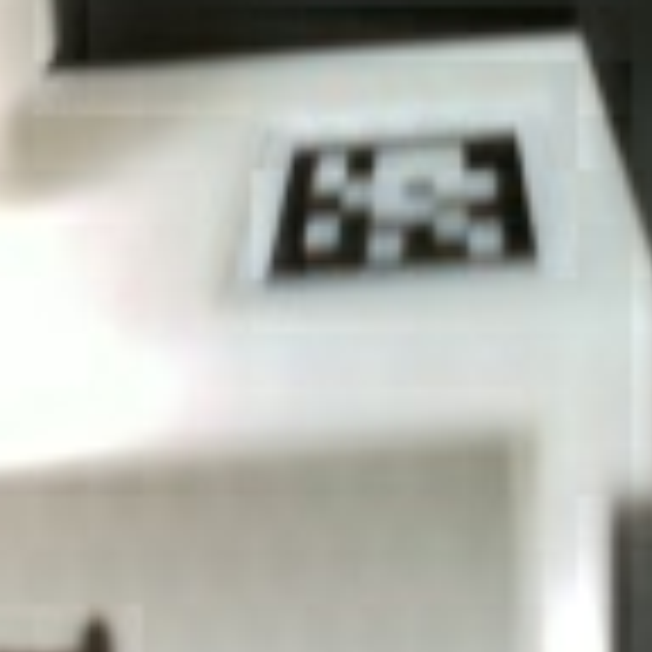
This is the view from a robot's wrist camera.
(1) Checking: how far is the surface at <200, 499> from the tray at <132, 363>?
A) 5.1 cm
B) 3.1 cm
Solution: A
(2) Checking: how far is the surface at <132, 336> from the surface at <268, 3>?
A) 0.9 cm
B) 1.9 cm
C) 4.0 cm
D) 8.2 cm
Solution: C
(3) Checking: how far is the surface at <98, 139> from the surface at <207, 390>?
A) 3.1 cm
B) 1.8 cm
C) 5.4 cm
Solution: A
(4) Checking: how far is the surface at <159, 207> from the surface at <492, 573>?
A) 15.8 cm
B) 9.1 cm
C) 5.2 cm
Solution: C
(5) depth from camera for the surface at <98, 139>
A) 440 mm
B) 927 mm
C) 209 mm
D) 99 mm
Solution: D
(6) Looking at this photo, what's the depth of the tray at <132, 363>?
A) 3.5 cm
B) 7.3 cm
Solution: B
